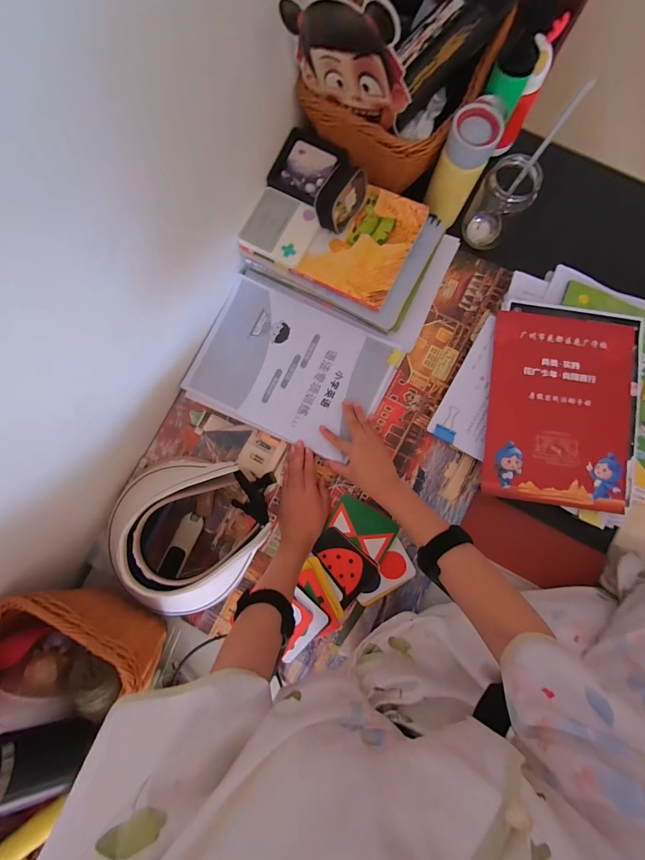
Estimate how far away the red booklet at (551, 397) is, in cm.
51.1
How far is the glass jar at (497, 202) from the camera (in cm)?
51.6
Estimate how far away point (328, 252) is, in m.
0.50
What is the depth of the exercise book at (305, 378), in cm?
54.2
